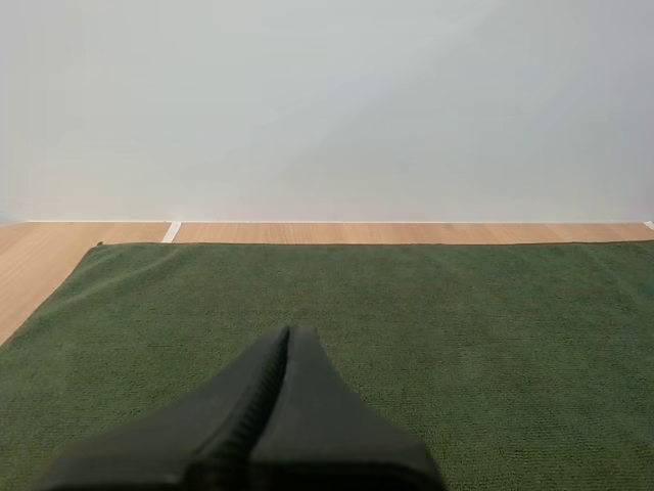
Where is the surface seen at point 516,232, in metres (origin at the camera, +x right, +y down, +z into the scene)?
(0.226, -0.012, 0.491)

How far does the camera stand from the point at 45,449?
231 mm

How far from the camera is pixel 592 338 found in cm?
32.9

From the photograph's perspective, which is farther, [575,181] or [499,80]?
[575,181]

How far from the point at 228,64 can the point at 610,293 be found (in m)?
0.44

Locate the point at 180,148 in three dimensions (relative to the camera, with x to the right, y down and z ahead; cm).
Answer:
(-17.1, -10.4, 44.0)

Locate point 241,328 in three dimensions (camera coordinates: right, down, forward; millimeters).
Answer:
(-75, 70, 324)

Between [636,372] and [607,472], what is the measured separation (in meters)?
0.10

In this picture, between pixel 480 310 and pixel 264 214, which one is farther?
pixel 264 214

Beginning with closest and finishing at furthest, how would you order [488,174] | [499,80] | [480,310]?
[480,310]
[499,80]
[488,174]

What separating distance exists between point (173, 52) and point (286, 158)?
0.15 meters

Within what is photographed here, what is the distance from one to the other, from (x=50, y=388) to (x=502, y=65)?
48.9cm

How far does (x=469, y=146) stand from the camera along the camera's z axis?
1.508 feet

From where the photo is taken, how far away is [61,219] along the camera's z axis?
47.5 centimetres

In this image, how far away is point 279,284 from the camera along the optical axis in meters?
0.38

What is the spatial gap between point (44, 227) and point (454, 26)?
505 millimetres

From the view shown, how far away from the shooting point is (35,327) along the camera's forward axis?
1.037 feet

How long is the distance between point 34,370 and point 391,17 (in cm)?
42.5

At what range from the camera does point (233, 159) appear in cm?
45.0

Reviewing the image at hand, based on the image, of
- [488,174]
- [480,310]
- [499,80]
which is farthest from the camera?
[488,174]

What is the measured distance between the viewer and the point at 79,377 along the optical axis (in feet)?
0.90

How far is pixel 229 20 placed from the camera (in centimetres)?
37.9

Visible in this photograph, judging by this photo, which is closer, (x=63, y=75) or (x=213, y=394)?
(x=213, y=394)
